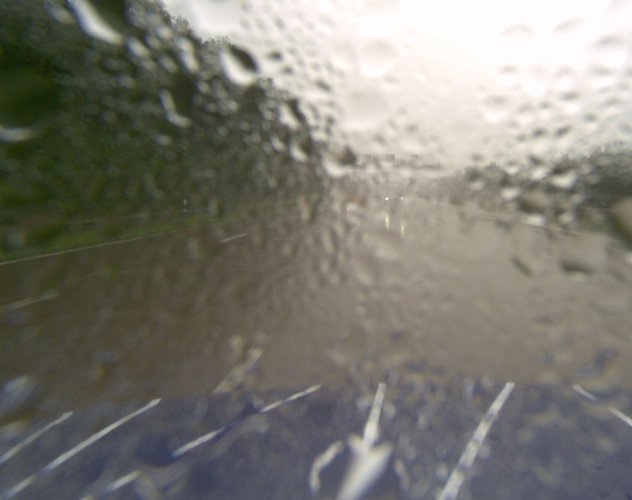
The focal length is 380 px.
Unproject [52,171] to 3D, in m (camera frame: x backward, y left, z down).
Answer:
(-19.89, 12.01, -3.87)

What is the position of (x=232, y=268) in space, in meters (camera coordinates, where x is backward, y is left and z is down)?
(-9.17, 1.76, 0.37)

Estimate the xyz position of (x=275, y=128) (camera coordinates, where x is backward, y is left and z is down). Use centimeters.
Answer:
(-6643, 663, -2149)

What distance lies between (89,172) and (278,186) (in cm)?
2647

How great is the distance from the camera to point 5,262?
448 inches

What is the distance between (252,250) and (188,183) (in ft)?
65.7

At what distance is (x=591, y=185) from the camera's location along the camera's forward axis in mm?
51145

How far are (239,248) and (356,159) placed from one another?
56.3 meters

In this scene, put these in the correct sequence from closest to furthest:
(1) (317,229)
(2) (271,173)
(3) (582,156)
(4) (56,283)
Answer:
1. (4) (56,283)
2. (1) (317,229)
3. (2) (271,173)
4. (3) (582,156)

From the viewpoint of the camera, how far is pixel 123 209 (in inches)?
929

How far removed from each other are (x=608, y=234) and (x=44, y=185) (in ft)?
75.1

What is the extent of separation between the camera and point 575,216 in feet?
44.2

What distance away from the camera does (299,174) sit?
71998mm

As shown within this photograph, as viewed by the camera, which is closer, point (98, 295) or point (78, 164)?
point (98, 295)

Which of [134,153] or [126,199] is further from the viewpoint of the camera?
[134,153]

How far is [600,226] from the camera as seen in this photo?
1135 centimetres

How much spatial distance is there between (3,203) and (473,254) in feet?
58.3

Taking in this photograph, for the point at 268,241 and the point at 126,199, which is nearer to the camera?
the point at 268,241

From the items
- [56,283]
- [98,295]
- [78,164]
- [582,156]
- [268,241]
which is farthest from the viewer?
[582,156]

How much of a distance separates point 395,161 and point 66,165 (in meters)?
50.2

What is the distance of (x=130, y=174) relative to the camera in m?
26.7

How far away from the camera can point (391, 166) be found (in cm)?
6589

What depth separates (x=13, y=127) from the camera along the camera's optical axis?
25.3 m
